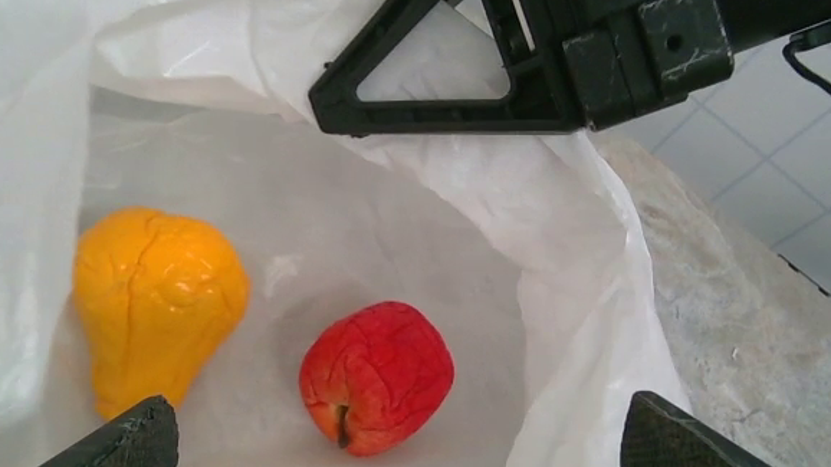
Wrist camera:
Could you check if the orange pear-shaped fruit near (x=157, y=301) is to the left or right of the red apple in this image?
left
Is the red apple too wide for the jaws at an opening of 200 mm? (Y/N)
N
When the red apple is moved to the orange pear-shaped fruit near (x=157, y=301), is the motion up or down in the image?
up
